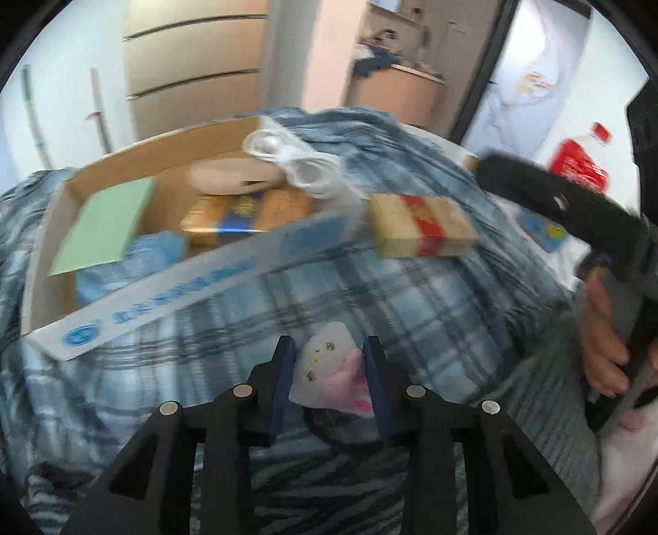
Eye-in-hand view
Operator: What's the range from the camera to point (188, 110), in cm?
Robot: about 69.2cm
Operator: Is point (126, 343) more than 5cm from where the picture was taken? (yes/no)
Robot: yes
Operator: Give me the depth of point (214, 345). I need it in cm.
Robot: about 12.9cm
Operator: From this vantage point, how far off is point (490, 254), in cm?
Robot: about 20.4cm
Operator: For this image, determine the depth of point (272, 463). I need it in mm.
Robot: about 90mm
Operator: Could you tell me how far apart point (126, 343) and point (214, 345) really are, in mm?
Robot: about 60mm
